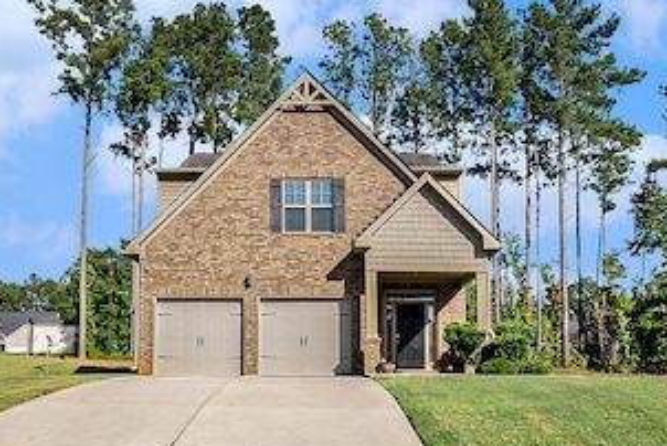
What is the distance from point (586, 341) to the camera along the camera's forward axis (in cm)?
4245

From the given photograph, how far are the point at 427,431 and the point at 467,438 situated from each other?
0.62 meters

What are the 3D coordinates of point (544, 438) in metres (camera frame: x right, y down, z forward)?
(2.73, 2.80, 9.27)

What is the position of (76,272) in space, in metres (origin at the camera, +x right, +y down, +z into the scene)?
(-21.41, 4.22, 60.02)

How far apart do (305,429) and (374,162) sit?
485 inches

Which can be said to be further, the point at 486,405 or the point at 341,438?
the point at 486,405

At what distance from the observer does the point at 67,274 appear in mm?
63191

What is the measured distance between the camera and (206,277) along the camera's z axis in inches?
790

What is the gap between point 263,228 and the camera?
20446 millimetres

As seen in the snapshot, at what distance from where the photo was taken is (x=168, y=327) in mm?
19843

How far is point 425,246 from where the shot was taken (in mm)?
19518

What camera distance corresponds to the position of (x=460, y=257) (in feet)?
64.2

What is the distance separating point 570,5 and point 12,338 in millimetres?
57983

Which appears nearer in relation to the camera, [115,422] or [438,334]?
[115,422]

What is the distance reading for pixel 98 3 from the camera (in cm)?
4316

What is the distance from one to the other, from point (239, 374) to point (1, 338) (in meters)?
56.7

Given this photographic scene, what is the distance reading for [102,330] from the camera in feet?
149

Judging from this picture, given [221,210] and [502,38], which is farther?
[502,38]

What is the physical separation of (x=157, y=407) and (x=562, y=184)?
34090mm

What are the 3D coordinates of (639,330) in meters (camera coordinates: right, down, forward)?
(14.09, 5.02, 33.76)

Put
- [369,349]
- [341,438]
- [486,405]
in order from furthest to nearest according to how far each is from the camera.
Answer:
1. [369,349]
2. [486,405]
3. [341,438]

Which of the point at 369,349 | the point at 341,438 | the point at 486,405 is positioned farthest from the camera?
the point at 369,349

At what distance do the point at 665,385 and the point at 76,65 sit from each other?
3652 cm
